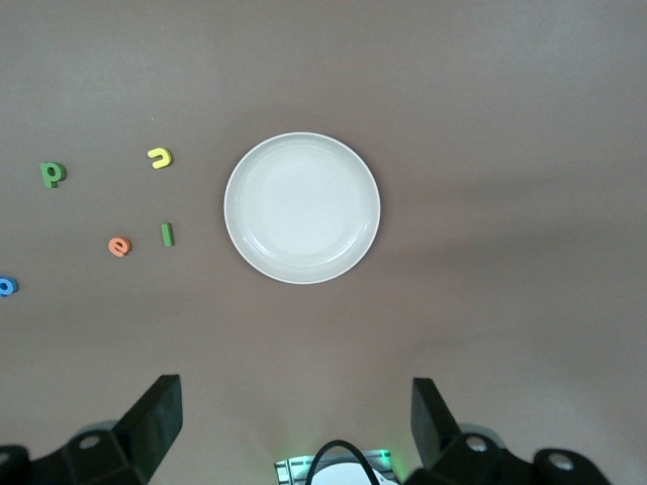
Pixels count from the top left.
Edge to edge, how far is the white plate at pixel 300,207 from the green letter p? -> roughly 8.2 in
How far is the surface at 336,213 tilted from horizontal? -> roughly 2 degrees
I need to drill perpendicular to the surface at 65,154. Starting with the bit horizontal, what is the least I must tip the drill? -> roughly 90 degrees
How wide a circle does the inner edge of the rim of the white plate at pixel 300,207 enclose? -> roughly 7.3 in
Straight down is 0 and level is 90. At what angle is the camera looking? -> roughly 18 degrees
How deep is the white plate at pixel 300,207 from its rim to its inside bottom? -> roughly 0.7 in
